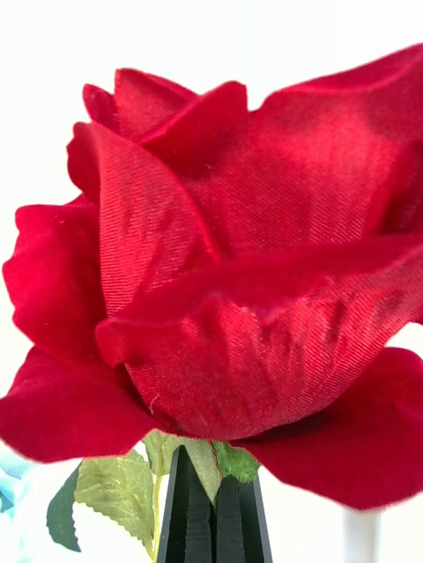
Now find how far point (134, 9) is from point (171, 20). Use centimeters.
around 2.1 cm
farther from camera: point (120, 36) or point (373, 527)?
point (373, 527)
What distance is there between point (120, 36) and point (373, 527)? Use centimeters.
around 36.4 cm
Which sits further from the lens, point (224, 10) or point (346, 549)?
point (346, 549)
Is point (171, 20) more than 40 cm from where the picture was taken? Reply YES or NO.
NO
how far is point (346, 549) from point (224, 10) in real life
Use centimeters.
around 36.7 cm
Work out which of point (134, 9) and point (322, 528) is closer to the camera.
point (134, 9)
